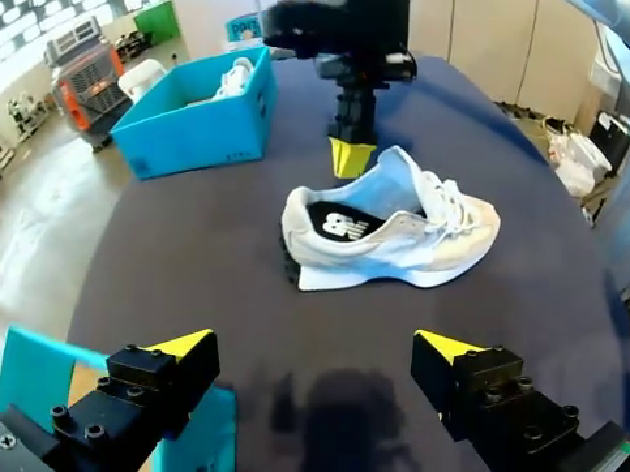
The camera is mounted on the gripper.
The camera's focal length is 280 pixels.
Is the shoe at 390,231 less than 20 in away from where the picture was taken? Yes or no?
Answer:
yes
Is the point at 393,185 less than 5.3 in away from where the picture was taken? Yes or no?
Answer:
no
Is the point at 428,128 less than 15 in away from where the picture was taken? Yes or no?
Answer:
no
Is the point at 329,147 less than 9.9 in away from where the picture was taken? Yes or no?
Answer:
no
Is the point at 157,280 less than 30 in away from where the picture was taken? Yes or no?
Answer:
yes
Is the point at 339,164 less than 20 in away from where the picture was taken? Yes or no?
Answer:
yes
